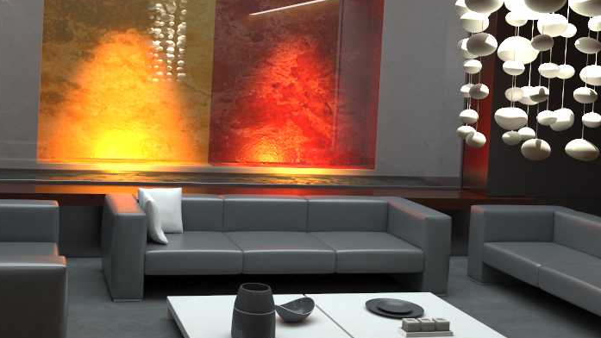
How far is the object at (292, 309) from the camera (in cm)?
496.5
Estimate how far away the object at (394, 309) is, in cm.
527.6
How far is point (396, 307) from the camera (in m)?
5.263
